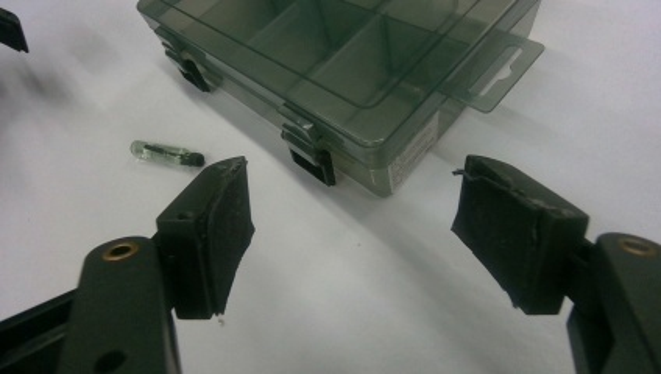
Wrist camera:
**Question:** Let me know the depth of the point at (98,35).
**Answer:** I'd say 0.306m.

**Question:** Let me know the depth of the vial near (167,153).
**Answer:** I'd say 0.197m.

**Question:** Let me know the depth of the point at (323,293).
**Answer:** I'd say 0.144m.

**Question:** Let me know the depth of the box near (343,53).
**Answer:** I'd say 0.152m.

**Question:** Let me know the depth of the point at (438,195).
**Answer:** I'd say 0.154m.

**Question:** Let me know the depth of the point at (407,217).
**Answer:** I'd say 0.152m.

